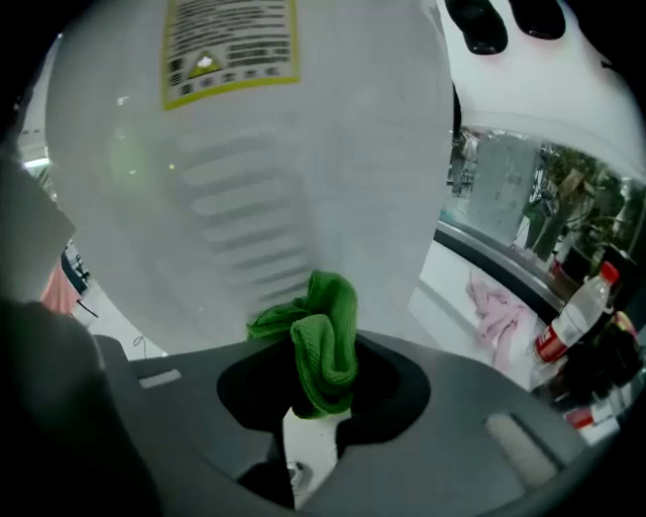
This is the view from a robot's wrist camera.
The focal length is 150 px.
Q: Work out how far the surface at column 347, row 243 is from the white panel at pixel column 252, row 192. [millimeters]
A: It's about 64 mm.
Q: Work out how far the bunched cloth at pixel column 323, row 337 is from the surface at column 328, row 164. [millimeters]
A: It's about 98 mm.
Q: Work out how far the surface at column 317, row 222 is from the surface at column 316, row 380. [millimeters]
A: It's about 92 mm.
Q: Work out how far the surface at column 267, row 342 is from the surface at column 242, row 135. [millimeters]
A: It's about 105 mm.
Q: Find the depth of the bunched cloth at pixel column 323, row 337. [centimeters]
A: Roughly 8.8 cm from the viewpoint.
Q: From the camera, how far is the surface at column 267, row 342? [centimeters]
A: It's roughly 7.9 cm from the lens.
